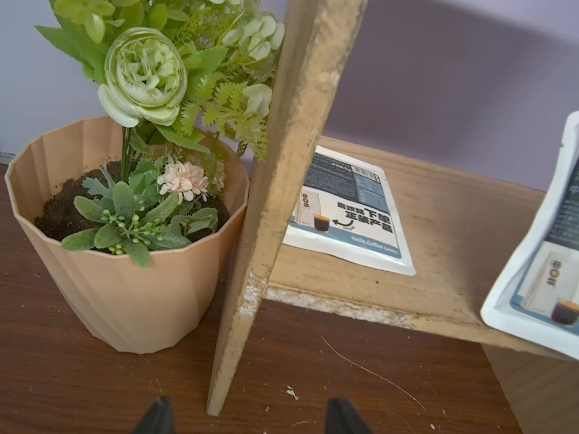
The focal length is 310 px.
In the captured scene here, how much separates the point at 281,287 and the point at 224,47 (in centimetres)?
15.6

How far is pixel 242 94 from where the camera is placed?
204mm

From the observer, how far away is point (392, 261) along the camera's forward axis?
0.22 metres

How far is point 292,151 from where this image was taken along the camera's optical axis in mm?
125

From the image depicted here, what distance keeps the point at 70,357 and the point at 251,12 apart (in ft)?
1.14

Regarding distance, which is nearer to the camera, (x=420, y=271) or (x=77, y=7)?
(x=77, y=7)

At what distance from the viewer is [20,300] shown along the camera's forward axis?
0.31 meters

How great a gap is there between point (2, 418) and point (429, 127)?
2.019ft

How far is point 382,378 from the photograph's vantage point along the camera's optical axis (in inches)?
15.42

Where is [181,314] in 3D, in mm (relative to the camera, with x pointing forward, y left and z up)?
(283, 105, -89)

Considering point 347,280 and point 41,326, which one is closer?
point 347,280

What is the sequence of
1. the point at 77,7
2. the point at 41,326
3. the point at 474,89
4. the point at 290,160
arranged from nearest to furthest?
the point at 290,160
the point at 77,7
the point at 41,326
the point at 474,89

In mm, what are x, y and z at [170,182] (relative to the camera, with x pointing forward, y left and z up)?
(249, 101, 27)

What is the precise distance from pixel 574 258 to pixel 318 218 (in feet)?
0.49

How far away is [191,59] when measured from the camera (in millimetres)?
203

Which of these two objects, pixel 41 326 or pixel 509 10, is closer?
pixel 41 326

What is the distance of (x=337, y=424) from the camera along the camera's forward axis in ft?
0.27

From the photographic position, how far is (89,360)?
0.963 ft

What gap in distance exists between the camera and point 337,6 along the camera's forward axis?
96mm

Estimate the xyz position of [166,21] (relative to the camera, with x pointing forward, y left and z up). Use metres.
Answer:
(0.201, 0.084, 0.123)

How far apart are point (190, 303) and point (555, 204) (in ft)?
0.90

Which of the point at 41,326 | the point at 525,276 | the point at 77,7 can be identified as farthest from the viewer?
the point at 41,326

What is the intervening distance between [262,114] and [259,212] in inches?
3.03
